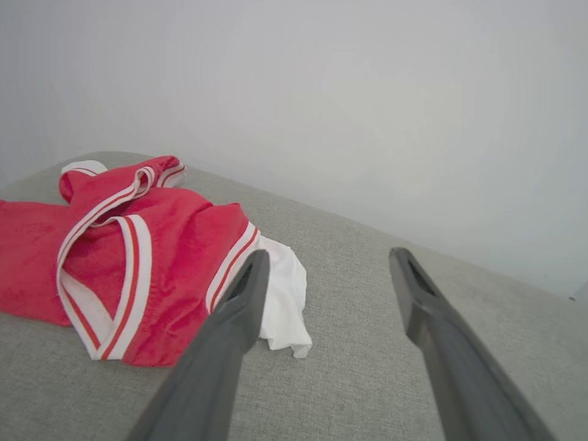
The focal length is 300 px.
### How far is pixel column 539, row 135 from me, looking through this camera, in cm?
47.4 cm.

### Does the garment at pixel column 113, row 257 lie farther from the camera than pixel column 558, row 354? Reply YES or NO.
NO.

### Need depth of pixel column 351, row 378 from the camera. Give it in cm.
23.9 cm.

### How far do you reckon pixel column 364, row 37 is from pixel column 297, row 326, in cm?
42.7 cm.

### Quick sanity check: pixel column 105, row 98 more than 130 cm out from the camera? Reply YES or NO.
NO.

